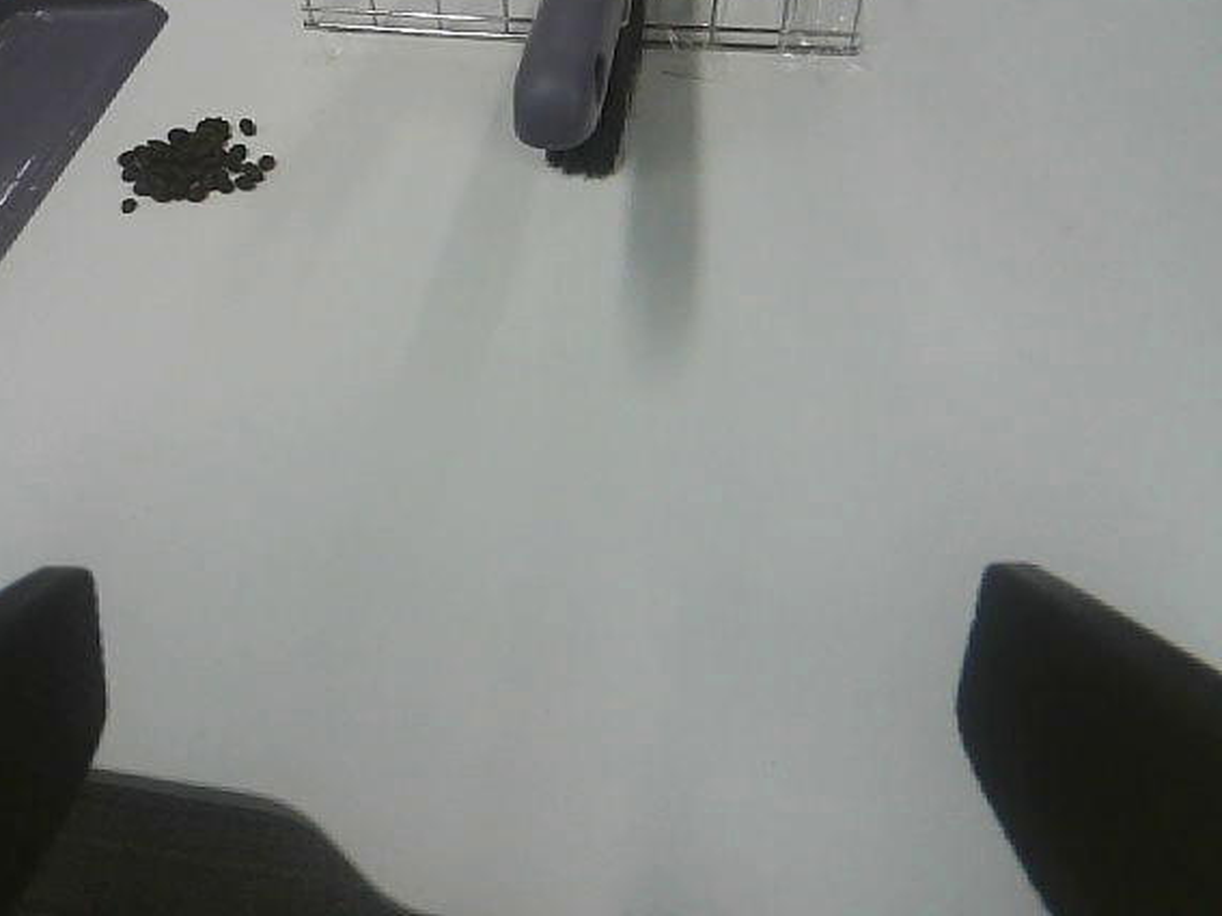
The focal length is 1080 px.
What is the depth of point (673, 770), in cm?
33.3
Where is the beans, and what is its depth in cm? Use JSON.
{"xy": [195, 160], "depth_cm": 51.8}
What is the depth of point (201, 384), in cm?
43.4
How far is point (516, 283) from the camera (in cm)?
46.3
